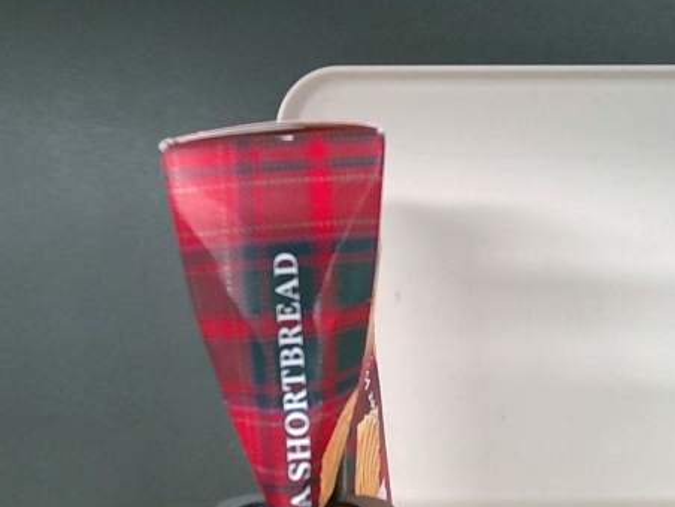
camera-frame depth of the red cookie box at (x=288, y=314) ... 104 millimetres
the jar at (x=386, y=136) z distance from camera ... No jar in this image
